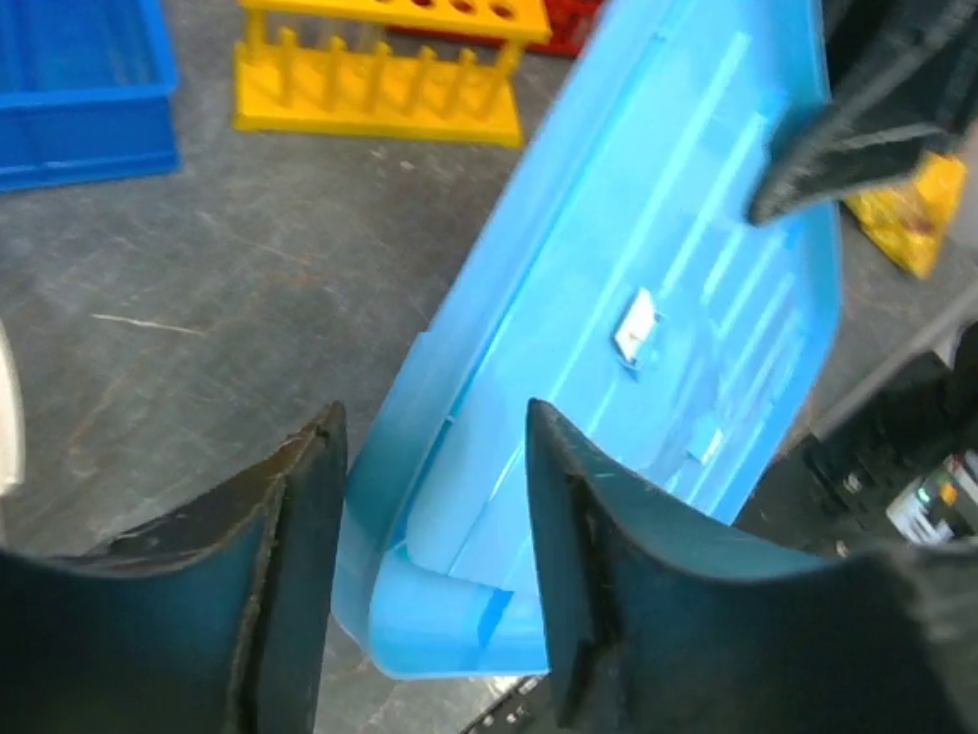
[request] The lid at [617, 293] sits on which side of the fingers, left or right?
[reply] Right.
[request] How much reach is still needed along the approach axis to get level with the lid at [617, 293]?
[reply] 6.8 centimeters.
